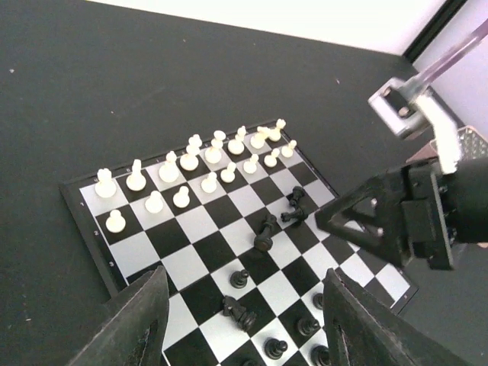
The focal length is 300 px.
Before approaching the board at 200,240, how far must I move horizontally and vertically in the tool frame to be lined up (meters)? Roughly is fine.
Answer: It's 0.04 meters left and 0.10 meters down.
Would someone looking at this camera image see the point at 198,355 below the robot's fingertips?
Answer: Yes.
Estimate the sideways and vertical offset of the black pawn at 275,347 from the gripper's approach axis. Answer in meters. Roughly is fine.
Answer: It's 0.02 meters right and 0.15 meters down.
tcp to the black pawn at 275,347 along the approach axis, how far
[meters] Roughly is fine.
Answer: Something like 0.09 meters.
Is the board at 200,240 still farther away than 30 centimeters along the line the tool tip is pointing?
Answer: No
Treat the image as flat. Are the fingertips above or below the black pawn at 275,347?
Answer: The fingertips appear above the black pawn at 275,347 in the image.
